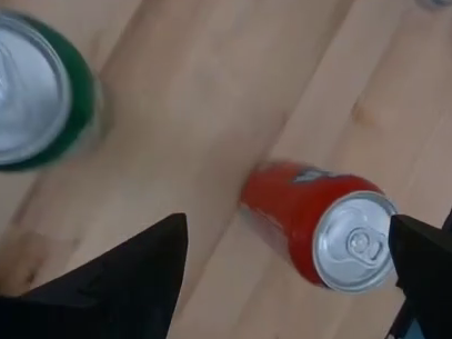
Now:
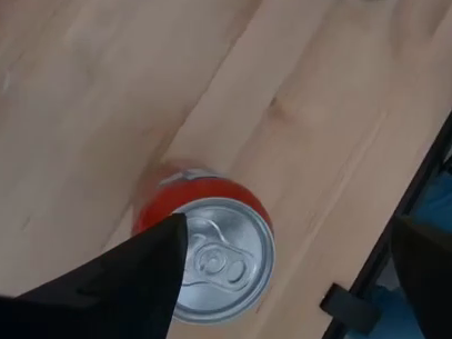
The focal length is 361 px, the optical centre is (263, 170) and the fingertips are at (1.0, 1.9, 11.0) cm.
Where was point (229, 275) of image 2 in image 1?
[370, 253]
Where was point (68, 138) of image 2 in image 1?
[191, 147]
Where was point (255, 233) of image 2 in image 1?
[387, 218]
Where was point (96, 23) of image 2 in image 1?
[211, 46]
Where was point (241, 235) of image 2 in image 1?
[378, 219]
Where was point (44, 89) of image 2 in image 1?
[172, 106]
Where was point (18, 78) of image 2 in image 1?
[152, 99]
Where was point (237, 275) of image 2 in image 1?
[375, 253]
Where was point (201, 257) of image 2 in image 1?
[352, 239]
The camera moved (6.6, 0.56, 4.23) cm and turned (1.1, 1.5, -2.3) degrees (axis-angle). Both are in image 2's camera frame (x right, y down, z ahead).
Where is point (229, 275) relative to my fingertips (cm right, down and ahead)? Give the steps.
Same point in image 1: (370, 253)
Lens distortion: small
Without the rotation = (370, 253) rotated by (-1.1, -1.5, 2.3) degrees = (357, 264)
Shift in x = 357 − 229 = 128 px
Pixels from centre = 357 − 263 = 94 px
Depth = (focal length × move right − pixels from centre × move ahead) / shift = (361 × 6.6 − 94 × 4.23) / 128 = (2382.6 − 397.62) / 128 = 1984.98 / 128 = 15.5 cm
Right of the camera = (x − centre x) × depth / focal length = (229 − 263) × 15.5 / 361 = -1.5 cm
Down from the camera = (y − centre y) × depth / focal length = (275 − 170) × 15.5 / 361 = 4.5 cm
From the fingertips = (right, down, depth) − fingertips = (-1.5, 4.5, 15.5) − (1.0, 1.9, 11.0) = (-2.5, 2.6, 4.5) cm
Is that point where the fingertips would close? no
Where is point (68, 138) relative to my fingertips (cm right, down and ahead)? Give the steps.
Same point in image 1: (191, 147)
Lens distortion: small
Without the rotation = (191, 147) rotated by (-1.1, -1.5, 2.3) degrees = (182, 151)
Shift in x = 182 − 68 = 114 px
Pixels from centre = 182 − 263 = -81 px
Depth = (focal length × move right − pixels from centre × move ahead) / shift = (361 × 6.6 − (-81) × 4.23) / 114 = (2382.6 − (-342.63)) / 114 = 2725.23 / 114 = 23.9 cm
Right of the camera = (x − centre x) × depth / focal length = (68 − 263) × 23.9 / 361 = -12.9 cm
Down from the camera = (y − centre y) × depth / focal length = (138 − 170) × 23.9 / 361 = -2.1 cm
From the fingertips = (right, down, depth) − fingertips = (-12.9, -2.1, 23.9) − (1.0, 1.9, 11.0) = (-13.9, -4.0, 12.9) cm
Is that point where the fingertips would close? no
